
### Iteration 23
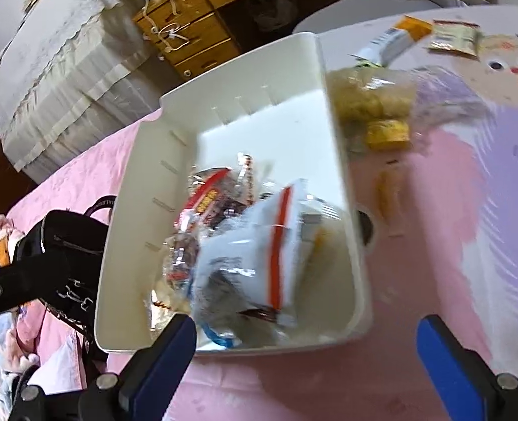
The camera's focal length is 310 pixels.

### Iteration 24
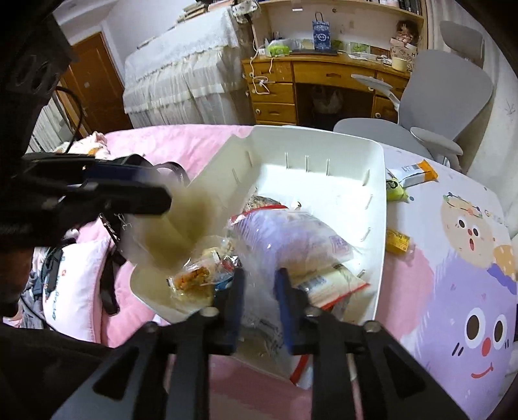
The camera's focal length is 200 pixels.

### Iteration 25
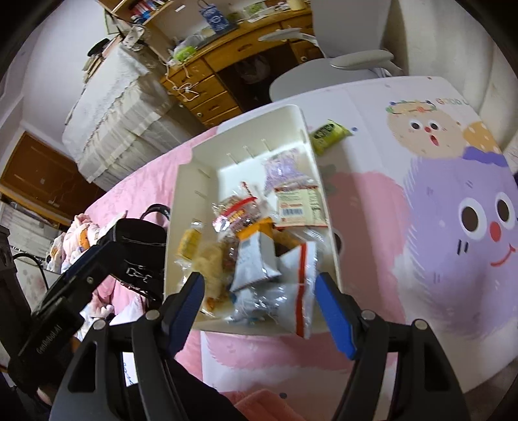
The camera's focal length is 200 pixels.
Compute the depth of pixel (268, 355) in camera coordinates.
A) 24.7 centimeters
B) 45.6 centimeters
A) 24.7 centimeters
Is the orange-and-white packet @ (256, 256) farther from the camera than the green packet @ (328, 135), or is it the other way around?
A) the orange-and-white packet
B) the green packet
B) the green packet
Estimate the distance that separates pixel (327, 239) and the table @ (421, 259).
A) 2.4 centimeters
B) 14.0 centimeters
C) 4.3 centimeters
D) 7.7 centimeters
B) 14.0 centimeters
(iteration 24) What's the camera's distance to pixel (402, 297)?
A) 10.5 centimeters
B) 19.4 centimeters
B) 19.4 centimeters
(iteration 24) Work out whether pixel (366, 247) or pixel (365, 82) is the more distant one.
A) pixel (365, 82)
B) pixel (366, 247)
A) pixel (365, 82)
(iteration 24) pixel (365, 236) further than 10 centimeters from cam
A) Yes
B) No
A) Yes
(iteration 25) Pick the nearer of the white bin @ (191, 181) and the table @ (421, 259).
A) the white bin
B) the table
B) the table
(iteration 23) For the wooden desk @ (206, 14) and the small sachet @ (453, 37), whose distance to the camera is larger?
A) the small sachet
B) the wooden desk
B) the wooden desk
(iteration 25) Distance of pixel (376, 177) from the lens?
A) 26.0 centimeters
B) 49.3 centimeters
A) 26.0 centimeters
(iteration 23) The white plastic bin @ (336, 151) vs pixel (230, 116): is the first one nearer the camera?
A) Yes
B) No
A) Yes
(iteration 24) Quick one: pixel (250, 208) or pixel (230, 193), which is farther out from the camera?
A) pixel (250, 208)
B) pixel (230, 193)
B) pixel (230, 193)
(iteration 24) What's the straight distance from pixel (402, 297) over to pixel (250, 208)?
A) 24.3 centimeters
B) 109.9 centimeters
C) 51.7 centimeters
A) 24.3 centimeters
